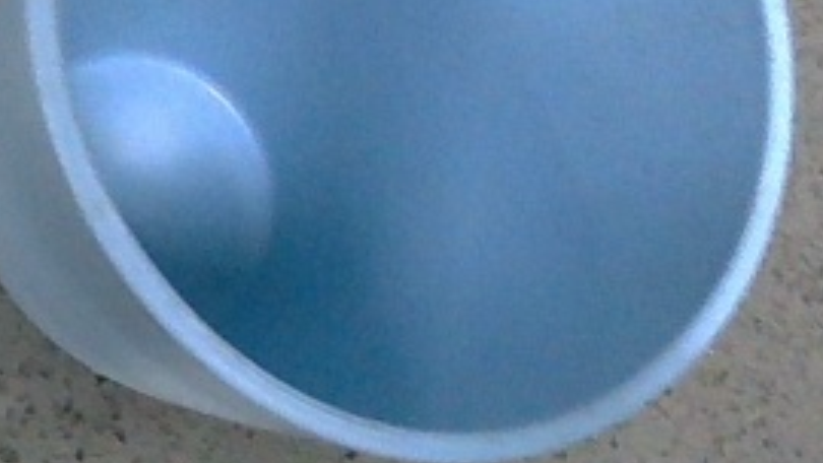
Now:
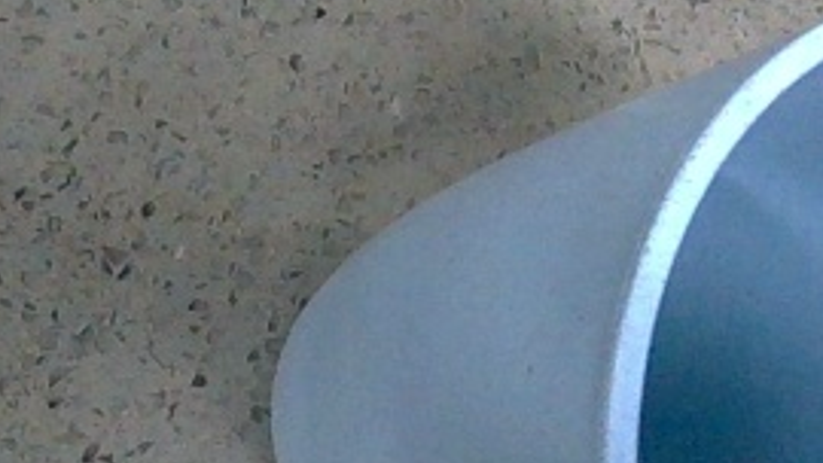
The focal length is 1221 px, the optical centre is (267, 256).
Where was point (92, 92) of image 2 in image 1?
out of view
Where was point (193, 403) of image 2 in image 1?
out of view
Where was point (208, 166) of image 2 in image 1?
out of view
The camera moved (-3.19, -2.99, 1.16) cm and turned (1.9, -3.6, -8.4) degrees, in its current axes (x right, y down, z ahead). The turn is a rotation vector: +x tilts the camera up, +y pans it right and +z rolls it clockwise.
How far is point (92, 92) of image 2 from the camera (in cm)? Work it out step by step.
Same point in image 1: out of view, so can't triangulate
Depth by eye ≈ 17.9 cm
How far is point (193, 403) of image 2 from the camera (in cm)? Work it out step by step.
Same point in image 1: out of view, so can't triangulate
Depth by eye ≈ 18.0 cm
